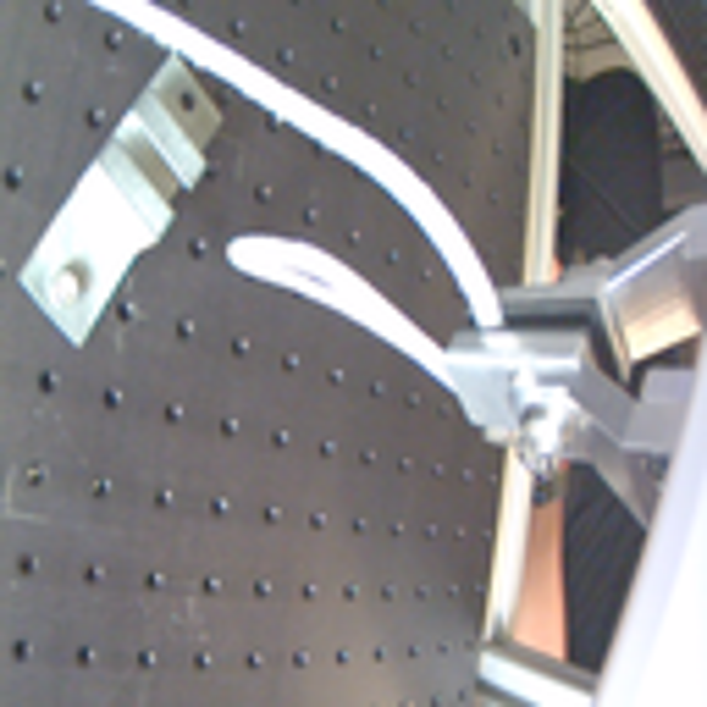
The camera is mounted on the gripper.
> Are the camera and the spot at <301, 560> separated by more than 10 cm? Answer yes or no.
Yes.
> closer one? the spot at <345, 676> / the spot at <113, 521>
The spot at <113, 521>.
> Distance of the spot at <13, 665> from camera < 7.5 cm? Answer yes or no.
No.
> i need the depth for the spot at <278, 411>
Measure in cm. No need to be exact.
25 cm.
